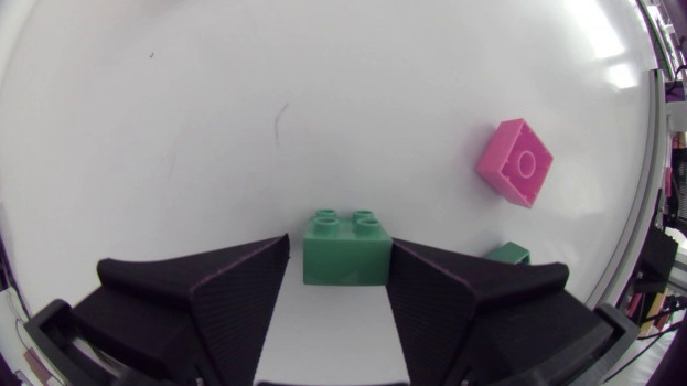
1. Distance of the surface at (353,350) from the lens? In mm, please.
129 mm
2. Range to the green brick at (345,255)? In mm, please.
89 mm
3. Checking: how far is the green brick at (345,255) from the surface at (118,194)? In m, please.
0.140 m
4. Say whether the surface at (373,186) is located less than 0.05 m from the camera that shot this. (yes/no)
no
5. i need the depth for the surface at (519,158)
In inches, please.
3.8 in
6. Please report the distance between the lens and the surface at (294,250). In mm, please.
117 mm
